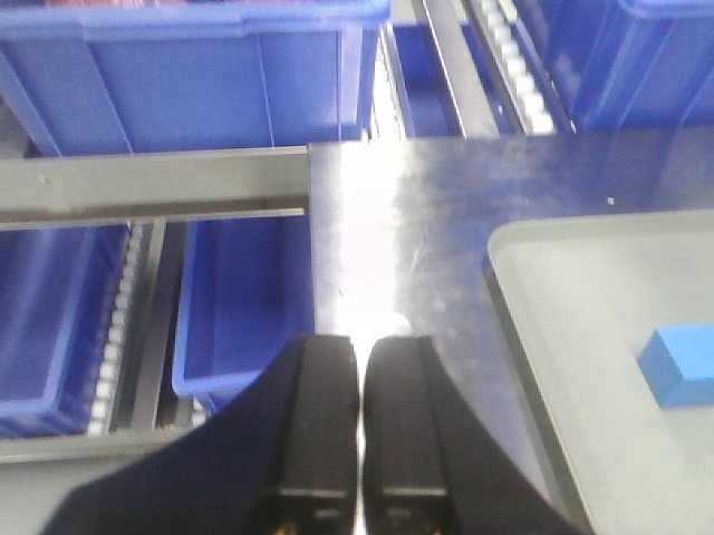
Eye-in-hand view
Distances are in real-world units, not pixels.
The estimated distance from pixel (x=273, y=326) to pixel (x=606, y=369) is 69.9 centimeters.
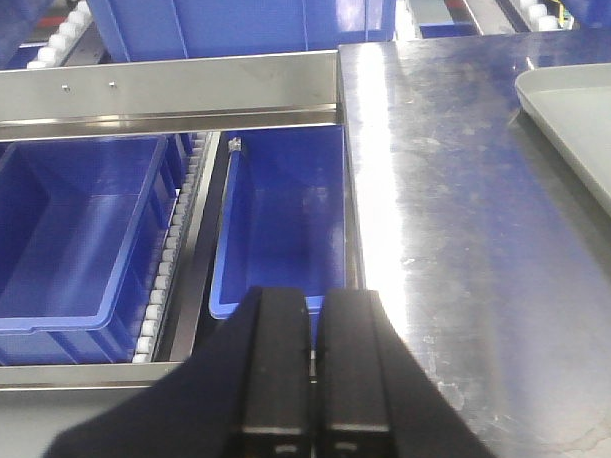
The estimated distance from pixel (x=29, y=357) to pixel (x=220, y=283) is 35.7 centimeters.
